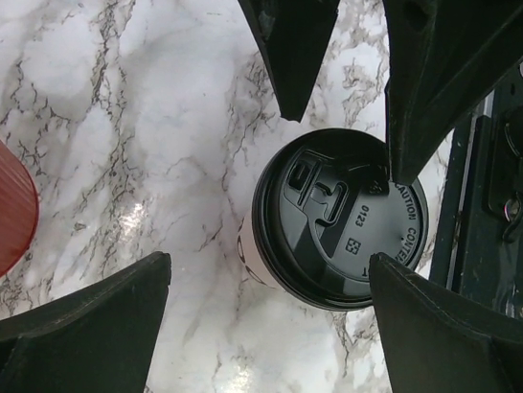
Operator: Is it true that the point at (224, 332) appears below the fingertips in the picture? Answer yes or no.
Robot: Yes.
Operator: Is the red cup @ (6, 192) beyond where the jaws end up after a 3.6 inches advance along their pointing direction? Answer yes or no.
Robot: No
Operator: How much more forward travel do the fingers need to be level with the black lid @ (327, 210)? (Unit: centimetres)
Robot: The black lid @ (327, 210) is 2.9 centimetres ahead.
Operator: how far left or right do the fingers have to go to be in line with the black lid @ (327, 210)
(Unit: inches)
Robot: 1.0 inches right or so.
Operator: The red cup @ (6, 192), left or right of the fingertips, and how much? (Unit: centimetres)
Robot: About 12.9 centimetres left, I think.
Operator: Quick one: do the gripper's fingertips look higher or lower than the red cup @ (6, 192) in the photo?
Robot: The gripper's fingertips are lower in the photo.
